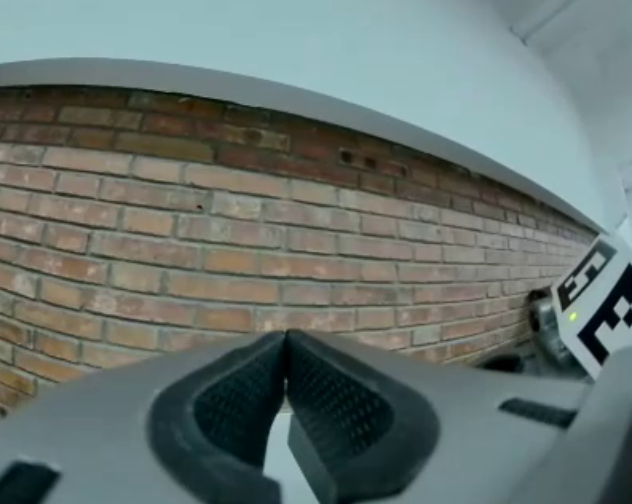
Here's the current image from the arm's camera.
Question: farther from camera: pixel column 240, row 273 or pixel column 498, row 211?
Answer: pixel column 498, row 211

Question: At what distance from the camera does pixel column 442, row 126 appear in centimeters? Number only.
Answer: 54.4

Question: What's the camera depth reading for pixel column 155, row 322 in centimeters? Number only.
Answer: 40.6

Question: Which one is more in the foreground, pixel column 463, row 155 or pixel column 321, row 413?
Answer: pixel column 321, row 413

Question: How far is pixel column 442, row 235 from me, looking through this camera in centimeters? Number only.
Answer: 69.5

